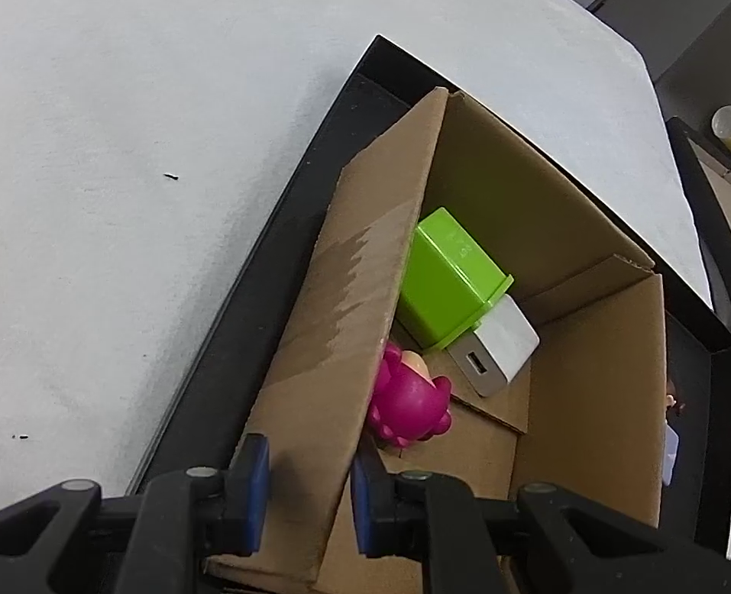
Input: Straight-line distance, the pink figurine at (409, 399) to the green cube at (454, 277)?
1: 8.8 cm
2: 5.7 cm
Output: 2
Input: Tell me the distance between the camera and the spot at pixel (243, 534).
1: 4.2 cm
2: 1.9 cm
3: 9.0 cm
4: 0.9 cm
Output: 3
Input: Depth check: which is nearer the camera, the white charger at (496, 353) or the black tray at (243, 323)?
1: the white charger
2: the black tray
Output: 2
Input: The spot at pixel (78, 584) and the open cardboard box at (595, 382): how much farther off is the second one?
1: 32.9 cm
2: 9.8 cm
3: 60.3 cm
4: 17.9 cm
Output: 4
Input: I'm trying to figure out if the spot at pixel (204, 501) or the pink figurine at (409, 399) is closer to the camera. Which?
1: the spot at pixel (204, 501)
2: the pink figurine at (409, 399)
Output: 1
Input: What distance is there between the open cardboard box at (595, 382) and the spot at pixel (185, 285)?
1: 19.0 cm
2: 10.4 cm
Output: 1
Input: Which one's further back, the spot at pixel (76, 548) or the spot at pixel (589, 430)?
1: the spot at pixel (589, 430)
2: the spot at pixel (76, 548)
Output: 1
Input: how far between the white charger at (496, 353) and the black tray at (243, 323)
1: 7.3 cm
2: 12.3 cm
Output: 2
